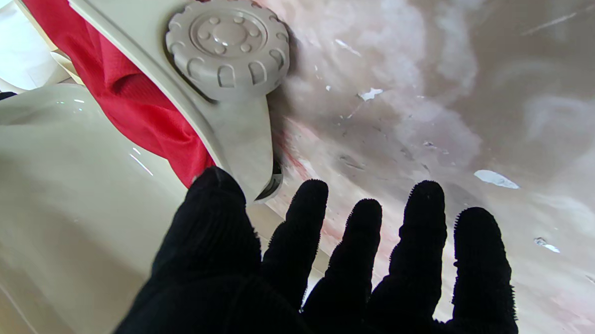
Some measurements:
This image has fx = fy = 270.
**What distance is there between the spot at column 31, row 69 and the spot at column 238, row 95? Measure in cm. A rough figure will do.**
approx 88 centimeters

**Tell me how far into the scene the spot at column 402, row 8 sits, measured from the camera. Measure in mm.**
I'd say 99 millimeters.

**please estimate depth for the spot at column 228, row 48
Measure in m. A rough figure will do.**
Looks like 0.13 meters.

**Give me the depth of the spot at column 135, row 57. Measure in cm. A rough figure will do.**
Estimated at 12 centimeters.

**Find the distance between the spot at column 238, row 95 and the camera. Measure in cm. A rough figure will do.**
Looks like 13 centimeters.

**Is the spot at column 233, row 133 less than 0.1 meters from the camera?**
no

